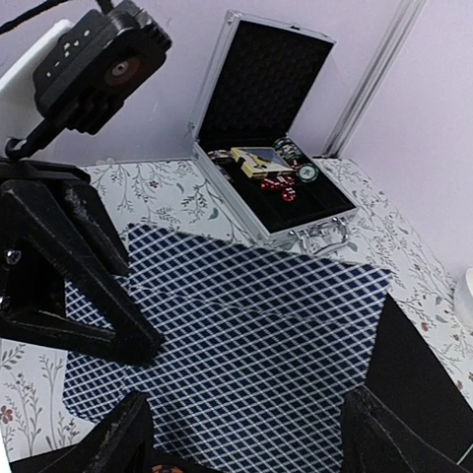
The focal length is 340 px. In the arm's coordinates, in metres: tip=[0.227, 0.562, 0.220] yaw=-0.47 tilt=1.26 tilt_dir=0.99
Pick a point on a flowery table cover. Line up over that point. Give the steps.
Flowery table cover: pixel (166, 194)
Where the gripper would land: (172, 466)
Gap right in the image: about -0.046 m
Gap up in the image: about 0.334 m
Image right, in the arm's axes = (cos(yaw), sin(yaw)) = (cos(-0.47), sin(-0.47)) = (0.892, -0.453)
Image up, in the arm's axes = (-sin(yaw), cos(yaw)) = (0.453, 0.892)
Move = gap right * image right + gap up * image up = -0.046 * (0.892, -0.453) + 0.334 * (0.453, 0.892) = (0.110, 0.319) m
New position = tip + move = (0.227, 0.562) + (0.110, 0.319) = (0.337, 0.881) m
Distance to move = sqrt(0.110^2 + 0.319^2) = 0.337 m
Lined up before the move (within 0.02 m)? 0.337 >= 0.02, so no
